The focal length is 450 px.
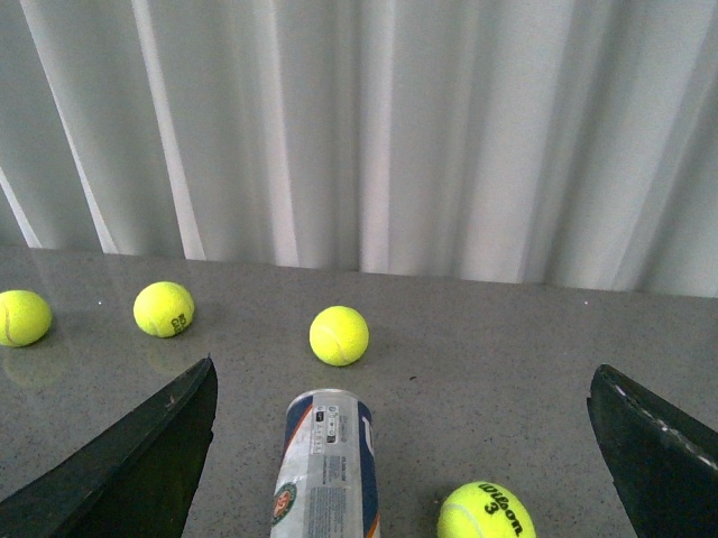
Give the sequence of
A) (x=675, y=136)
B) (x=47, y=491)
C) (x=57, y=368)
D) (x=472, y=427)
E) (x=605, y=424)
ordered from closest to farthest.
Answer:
(x=47, y=491) < (x=605, y=424) < (x=472, y=427) < (x=57, y=368) < (x=675, y=136)

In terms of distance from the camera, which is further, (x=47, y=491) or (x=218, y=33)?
(x=218, y=33)

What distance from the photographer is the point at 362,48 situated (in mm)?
565

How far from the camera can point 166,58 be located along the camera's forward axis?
1.888ft

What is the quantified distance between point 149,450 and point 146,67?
26.03 inches

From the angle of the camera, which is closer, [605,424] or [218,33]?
[605,424]

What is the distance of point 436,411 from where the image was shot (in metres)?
0.468

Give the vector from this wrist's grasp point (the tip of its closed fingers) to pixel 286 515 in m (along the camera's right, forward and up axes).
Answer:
(-0.055, 0.187, -0.133)

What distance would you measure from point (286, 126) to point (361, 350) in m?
0.318

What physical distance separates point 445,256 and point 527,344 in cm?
21.0

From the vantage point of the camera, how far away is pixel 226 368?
522 mm

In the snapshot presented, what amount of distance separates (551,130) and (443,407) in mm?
375

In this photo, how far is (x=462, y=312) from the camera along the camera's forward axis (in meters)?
0.631

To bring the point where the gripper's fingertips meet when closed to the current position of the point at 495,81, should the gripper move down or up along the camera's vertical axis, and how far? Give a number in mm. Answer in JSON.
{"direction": "up", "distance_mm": 267}

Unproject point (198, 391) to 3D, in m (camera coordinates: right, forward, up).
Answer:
(-0.032, 0.088, -0.023)

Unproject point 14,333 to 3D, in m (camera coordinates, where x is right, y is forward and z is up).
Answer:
(-0.409, 0.523, -0.070)

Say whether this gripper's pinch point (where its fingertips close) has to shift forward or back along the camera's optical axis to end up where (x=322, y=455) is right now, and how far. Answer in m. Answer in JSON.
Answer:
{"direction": "forward", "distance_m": 0.222}

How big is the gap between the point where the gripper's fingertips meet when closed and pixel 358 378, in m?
0.421

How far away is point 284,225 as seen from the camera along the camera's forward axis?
2.299 ft

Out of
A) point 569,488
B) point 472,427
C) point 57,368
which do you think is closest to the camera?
point 569,488

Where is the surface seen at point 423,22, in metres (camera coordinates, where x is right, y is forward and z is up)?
(0.076, 0.529, 0.300)

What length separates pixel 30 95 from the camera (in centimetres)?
63.9

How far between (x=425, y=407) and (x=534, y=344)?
0.188m

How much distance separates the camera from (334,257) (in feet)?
2.447

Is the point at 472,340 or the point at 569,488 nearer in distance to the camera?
the point at 569,488

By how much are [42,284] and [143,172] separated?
0.755 ft

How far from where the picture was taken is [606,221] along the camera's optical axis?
2.084 ft
